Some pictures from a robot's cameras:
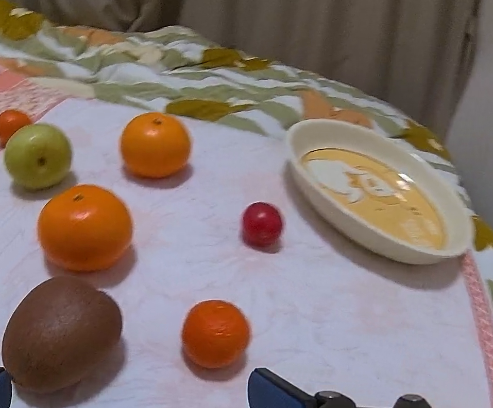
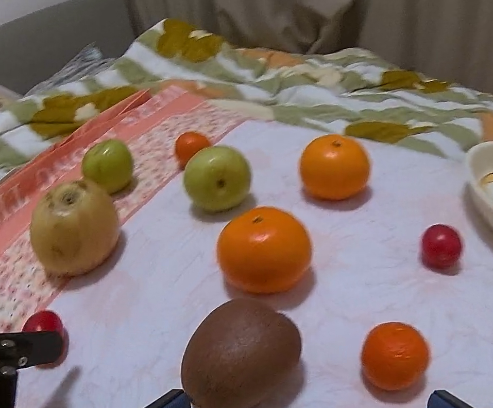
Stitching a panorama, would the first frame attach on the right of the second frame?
yes
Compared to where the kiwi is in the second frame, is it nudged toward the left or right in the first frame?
left
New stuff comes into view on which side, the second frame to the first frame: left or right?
right
